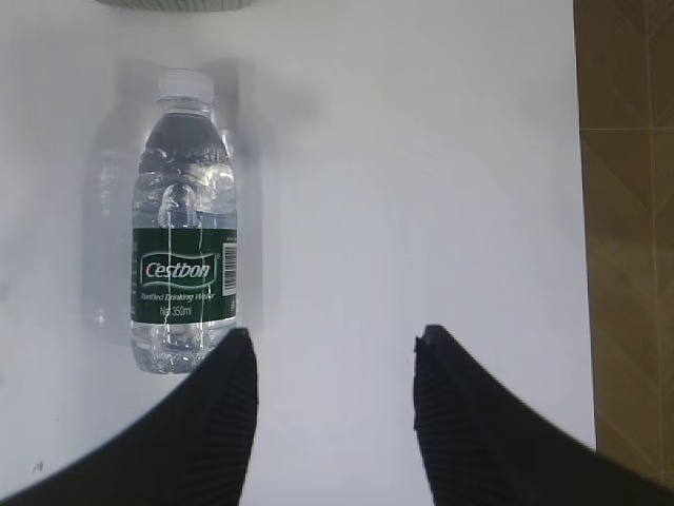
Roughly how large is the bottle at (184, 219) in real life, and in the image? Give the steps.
Physical size ≈ 17.7 cm
Opposite edges: (184, 70), (184, 372)
Size in pixels = 372 - 70 = 302 px
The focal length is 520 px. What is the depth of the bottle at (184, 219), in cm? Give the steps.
Depth = focal length * physical size / size in pixels = 520 * 17.7 / 302 = 30.5 cm
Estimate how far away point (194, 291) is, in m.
0.292
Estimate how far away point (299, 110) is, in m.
0.361
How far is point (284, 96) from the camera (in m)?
0.360
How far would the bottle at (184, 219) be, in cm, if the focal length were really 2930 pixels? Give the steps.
Depth = focal length * physical size / size in pixels = 2930 * 17.7 / 302 = 171.7 cm
